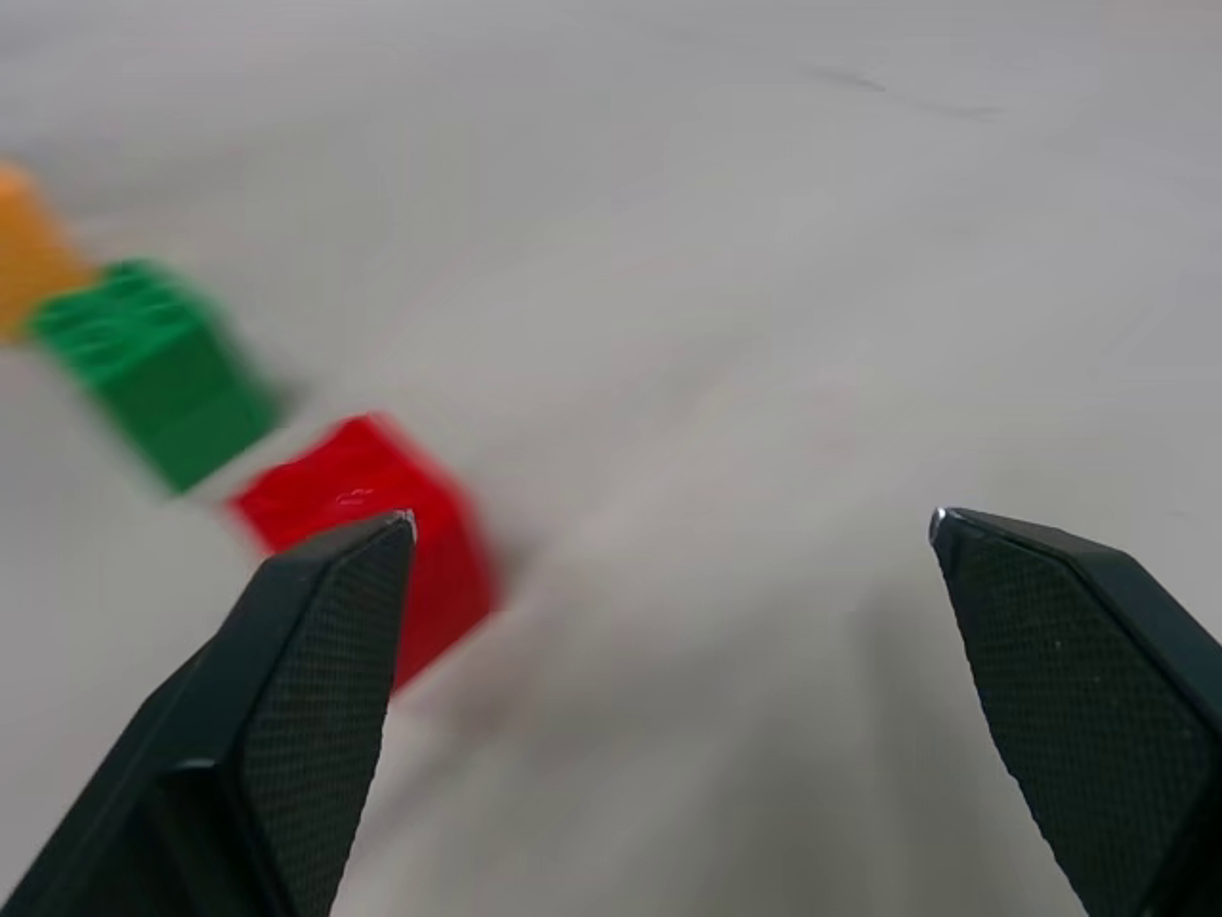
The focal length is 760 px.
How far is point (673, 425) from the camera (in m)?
0.174
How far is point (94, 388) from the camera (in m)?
0.151
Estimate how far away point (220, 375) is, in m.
0.167
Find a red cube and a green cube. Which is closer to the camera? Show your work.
Red cube: pixel (363, 472), depth ≈ 12.6 cm
Green cube: pixel (142, 342), depth ≈ 15.8 cm
Compare the depths: 12.6 < 15.8
Answer: red cube
